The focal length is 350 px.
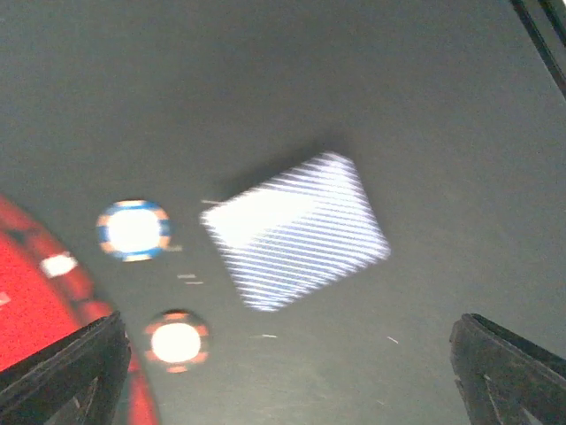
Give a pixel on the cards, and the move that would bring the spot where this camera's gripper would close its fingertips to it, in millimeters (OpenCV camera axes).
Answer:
(296, 232), offset (8, -22, 118)

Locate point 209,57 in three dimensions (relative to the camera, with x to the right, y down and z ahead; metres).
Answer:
(-0.045, -0.101, 0.221)

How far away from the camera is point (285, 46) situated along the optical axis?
8.58 inches

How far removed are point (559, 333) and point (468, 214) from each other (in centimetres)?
9.4

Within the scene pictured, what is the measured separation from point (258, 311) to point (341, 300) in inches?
2.14

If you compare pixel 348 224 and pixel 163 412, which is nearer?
pixel 348 224

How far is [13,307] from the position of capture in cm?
23.6

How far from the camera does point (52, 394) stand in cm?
6.6

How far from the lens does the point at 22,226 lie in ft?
0.77

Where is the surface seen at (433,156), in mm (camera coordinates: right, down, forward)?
(96, -36, 214)

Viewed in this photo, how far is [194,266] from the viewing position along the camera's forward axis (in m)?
0.23

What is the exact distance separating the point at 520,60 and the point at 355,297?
17.8cm

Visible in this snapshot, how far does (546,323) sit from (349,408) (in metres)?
0.14

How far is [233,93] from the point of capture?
0.22 meters

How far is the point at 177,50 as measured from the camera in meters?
0.22

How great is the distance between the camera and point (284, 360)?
226 mm
